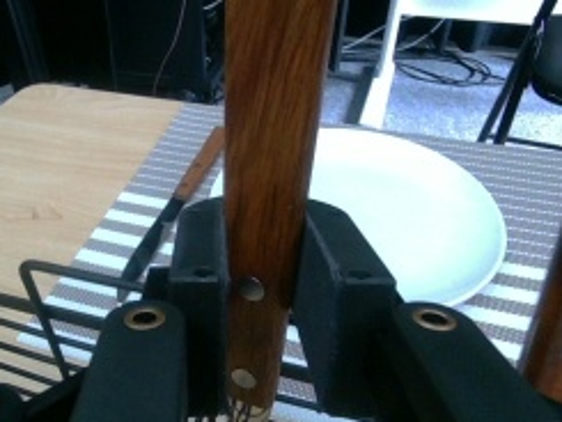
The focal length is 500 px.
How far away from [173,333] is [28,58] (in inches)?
58.15

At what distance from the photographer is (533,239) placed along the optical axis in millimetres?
375

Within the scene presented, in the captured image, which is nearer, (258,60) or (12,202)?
(258,60)

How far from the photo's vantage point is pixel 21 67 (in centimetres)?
130.4

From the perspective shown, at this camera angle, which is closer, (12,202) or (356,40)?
(12,202)

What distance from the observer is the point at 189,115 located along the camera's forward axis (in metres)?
0.487

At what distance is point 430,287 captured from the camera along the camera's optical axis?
0.325 metres

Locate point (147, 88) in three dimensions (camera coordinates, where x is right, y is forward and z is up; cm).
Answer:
(-44.2, 161.5, 40.8)

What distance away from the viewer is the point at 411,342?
0.226 ft

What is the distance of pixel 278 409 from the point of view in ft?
0.857

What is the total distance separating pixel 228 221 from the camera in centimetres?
8.8

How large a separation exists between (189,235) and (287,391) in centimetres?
20.5

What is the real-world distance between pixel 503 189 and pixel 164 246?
0.881ft

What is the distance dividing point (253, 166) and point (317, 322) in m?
0.028

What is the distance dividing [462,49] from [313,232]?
2.203 m

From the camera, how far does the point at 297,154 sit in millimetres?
82

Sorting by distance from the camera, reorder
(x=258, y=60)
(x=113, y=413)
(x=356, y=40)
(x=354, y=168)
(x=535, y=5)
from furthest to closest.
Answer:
(x=356, y=40), (x=535, y=5), (x=354, y=168), (x=258, y=60), (x=113, y=413)

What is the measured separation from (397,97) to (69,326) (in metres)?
1.660

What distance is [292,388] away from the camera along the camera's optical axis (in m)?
0.270

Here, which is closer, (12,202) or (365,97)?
(12,202)

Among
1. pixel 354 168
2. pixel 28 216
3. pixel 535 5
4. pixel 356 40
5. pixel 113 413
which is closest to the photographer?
pixel 113 413

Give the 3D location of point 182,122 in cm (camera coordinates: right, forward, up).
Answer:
(-9.6, 47.7, 8.6)

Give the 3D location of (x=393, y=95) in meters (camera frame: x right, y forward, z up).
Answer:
(0.380, 1.803, 0.401)
